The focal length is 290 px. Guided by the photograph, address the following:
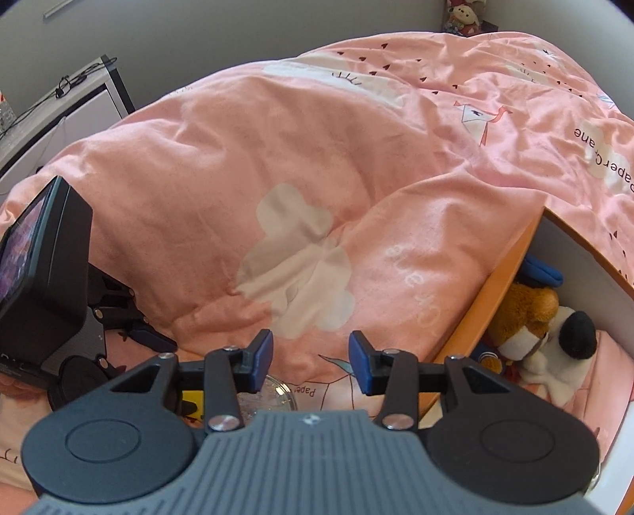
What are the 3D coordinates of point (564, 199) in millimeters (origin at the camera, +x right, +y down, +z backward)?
(326, -88, -275)

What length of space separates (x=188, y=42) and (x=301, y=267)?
1.260 meters

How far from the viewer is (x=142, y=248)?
0.692ft

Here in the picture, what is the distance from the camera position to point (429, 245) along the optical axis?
26.0 cm

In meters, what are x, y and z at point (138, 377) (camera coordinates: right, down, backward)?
(-0.050, 0.032, -0.071)

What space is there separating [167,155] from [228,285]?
0.126 meters

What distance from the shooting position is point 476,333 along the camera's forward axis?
139 millimetres

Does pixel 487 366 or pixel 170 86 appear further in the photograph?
pixel 170 86

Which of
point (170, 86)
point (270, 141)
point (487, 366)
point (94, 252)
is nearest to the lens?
point (487, 366)

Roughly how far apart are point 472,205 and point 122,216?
32.0 centimetres

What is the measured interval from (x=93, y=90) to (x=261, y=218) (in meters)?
0.599

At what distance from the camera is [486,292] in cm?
20.9

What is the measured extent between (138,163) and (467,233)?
0.306m

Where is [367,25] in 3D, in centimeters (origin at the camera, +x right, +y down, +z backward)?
(30.7, -137.0, -125.1)

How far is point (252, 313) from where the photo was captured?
10.24 inches

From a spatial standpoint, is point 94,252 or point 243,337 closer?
point 94,252

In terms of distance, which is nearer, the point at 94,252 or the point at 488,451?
the point at 488,451

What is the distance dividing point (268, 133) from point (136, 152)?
0.130 meters

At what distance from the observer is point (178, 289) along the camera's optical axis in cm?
23.7

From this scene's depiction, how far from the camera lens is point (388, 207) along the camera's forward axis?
0.289m

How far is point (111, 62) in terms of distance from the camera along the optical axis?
48.7cm

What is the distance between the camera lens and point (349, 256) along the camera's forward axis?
27.7cm

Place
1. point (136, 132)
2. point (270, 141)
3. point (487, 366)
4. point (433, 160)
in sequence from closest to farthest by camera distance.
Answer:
point (487, 366) < point (136, 132) < point (270, 141) < point (433, 160)
